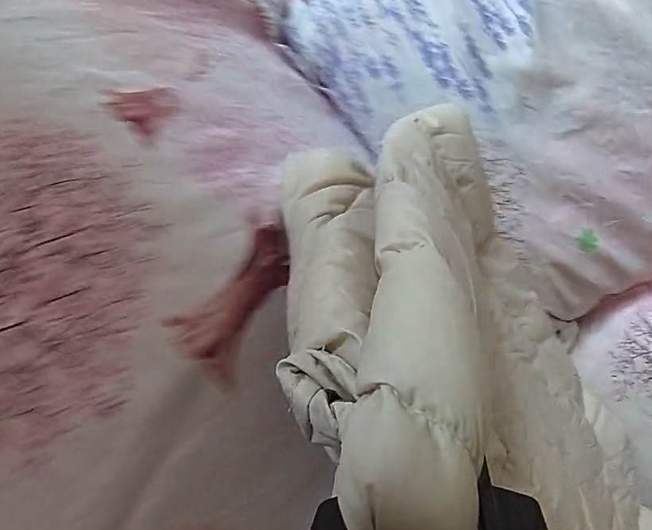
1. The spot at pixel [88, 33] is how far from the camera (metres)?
It's roughly 0.207 metres from the lens.
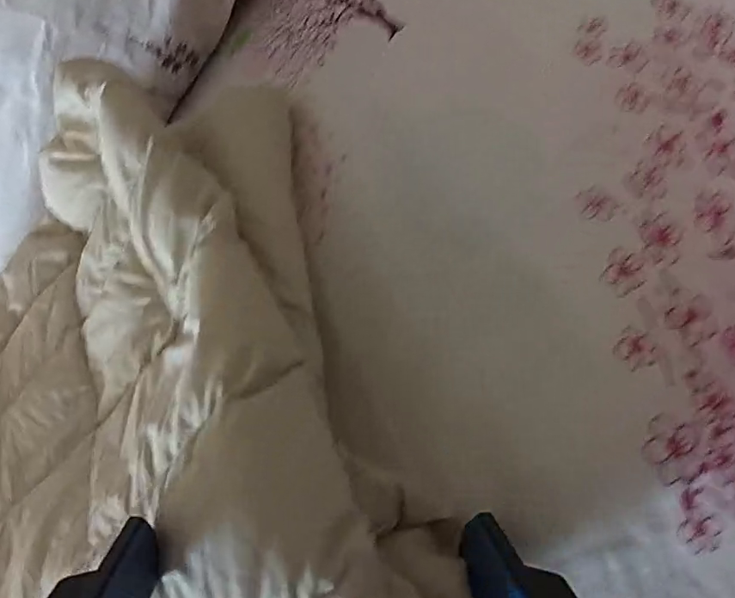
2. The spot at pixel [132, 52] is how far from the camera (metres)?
It's roughly 0.245 metres from the lens.
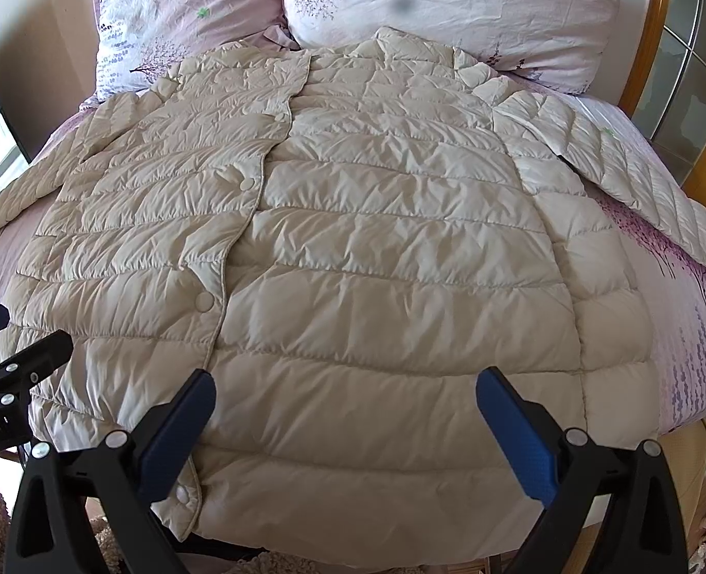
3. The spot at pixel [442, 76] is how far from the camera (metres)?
It's roughly 0.306 metres from the lens.
